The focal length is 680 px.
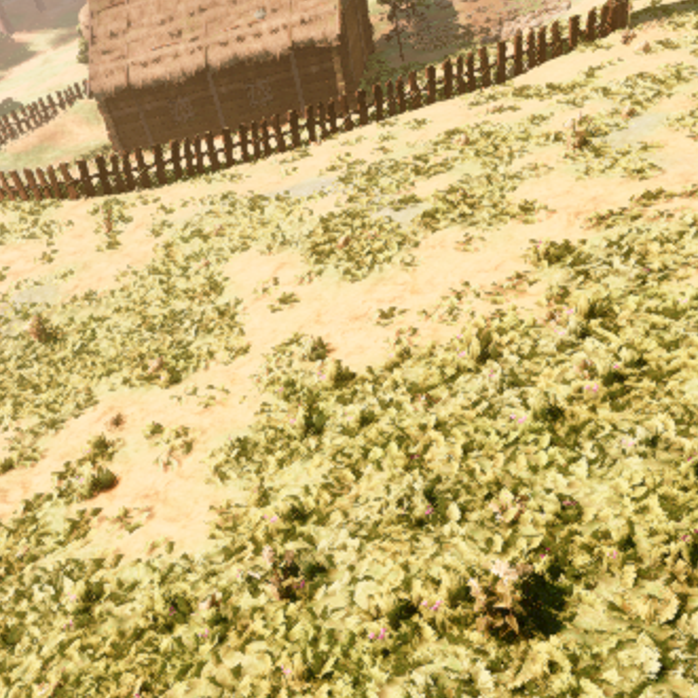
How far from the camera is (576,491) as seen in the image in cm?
862

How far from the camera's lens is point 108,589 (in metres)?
9.15

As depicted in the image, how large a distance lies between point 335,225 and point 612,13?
14.2 m

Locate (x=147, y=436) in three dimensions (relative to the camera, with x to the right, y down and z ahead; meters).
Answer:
(-4.04, 1.76, 12.87)

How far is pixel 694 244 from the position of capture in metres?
13.4

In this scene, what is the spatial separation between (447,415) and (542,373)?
164 centimetres

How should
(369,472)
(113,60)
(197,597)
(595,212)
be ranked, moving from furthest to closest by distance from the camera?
1. (113,60)
2. (595,212)
3. (369,472)
4. (197,597)

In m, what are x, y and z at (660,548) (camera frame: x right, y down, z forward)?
(3.04, 2.04, 7.26)

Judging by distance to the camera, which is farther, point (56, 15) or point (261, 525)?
point (56, 15)

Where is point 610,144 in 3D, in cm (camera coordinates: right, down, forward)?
(614, -486, 1840)

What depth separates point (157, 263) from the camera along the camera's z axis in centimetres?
1919

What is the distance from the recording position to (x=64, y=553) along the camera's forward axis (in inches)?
406

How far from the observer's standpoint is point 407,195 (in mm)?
18818

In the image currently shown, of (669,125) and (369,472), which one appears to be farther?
(669,125)

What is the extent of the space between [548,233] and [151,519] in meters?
10.2

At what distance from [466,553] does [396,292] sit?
7997 mm

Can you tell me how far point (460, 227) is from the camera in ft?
55.4

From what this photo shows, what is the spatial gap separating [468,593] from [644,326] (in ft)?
19.2

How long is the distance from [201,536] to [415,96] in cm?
1953

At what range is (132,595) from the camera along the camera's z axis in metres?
8.96

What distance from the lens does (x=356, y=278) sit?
16.2 meters

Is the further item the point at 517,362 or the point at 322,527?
the point at 517,362

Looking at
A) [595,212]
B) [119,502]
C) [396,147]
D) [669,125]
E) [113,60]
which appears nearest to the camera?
[119,502]
